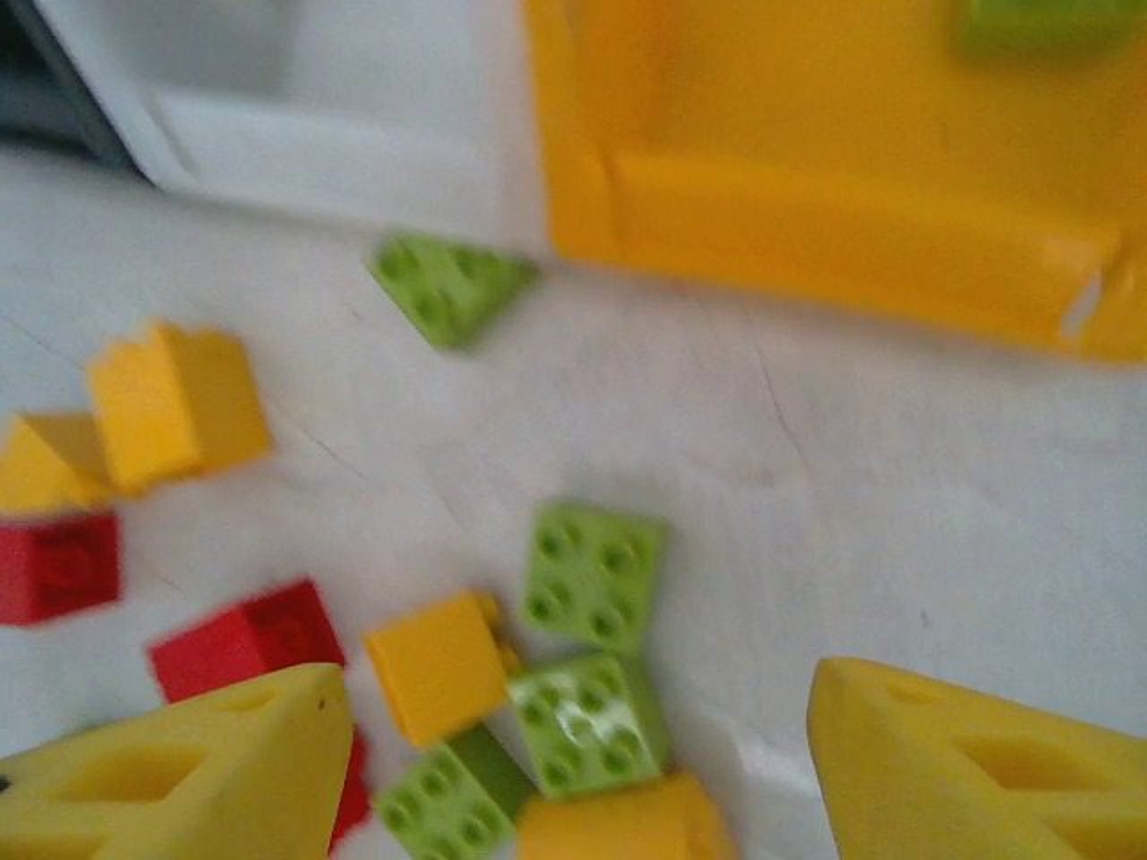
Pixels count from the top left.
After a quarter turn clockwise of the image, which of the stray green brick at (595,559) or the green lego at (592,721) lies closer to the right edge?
the stray green brick
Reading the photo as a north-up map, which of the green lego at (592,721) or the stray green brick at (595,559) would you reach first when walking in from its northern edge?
the stray green brick
